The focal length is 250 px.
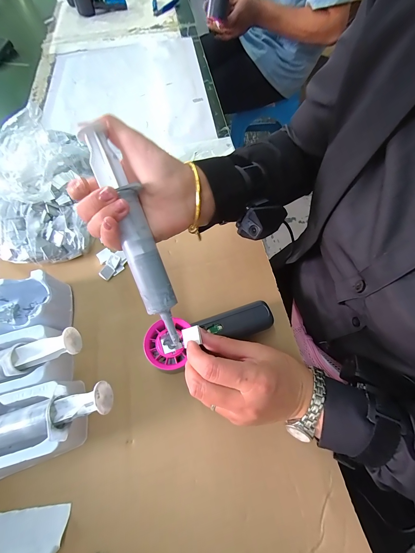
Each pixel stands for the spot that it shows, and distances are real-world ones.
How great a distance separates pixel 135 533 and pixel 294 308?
35.6 cm

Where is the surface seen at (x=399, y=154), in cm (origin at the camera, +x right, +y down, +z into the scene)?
(13.3, -8.5, 17.2)

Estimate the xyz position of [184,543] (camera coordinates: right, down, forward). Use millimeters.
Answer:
(-23, 261, 243)

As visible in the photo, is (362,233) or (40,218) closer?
(362,233)

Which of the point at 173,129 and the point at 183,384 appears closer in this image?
the point at 183,384

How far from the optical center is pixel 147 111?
54.7 centimetres

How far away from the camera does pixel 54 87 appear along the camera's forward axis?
625 mm

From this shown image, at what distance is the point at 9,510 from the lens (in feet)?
0.842

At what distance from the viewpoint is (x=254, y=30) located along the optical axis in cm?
81.8

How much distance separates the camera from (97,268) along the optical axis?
0.380m

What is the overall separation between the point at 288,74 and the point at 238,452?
113.6 cm

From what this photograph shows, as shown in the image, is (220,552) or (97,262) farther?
(97,262)

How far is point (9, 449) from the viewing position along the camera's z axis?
9.36 inches

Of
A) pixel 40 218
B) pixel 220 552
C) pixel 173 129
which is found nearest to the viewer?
pixel 220 552

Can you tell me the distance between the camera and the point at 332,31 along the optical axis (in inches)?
29.88

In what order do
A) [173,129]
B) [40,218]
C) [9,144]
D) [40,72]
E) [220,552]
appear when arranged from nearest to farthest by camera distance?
[220,552]
[9,144]
[40,218]
[173,129]
[40,72]

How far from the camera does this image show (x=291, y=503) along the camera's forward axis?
0.818 feet

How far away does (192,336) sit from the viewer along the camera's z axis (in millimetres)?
269

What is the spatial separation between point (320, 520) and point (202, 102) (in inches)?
28.38

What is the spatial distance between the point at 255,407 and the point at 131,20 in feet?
3.571

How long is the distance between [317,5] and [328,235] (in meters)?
0.900

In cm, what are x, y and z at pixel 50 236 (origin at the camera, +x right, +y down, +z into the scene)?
(-23.5, -6.0, 37.2)

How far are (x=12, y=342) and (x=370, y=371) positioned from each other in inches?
16.19
